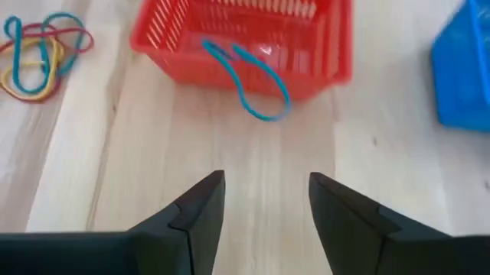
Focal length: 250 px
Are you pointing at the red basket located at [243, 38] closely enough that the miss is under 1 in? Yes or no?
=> No.
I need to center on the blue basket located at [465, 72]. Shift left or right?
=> right
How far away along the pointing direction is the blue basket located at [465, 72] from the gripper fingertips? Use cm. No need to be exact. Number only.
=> 11
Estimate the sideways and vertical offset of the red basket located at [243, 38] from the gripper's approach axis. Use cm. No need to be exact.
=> 1 left, then 6 up
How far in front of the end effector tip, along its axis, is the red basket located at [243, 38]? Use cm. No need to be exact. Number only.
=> 15
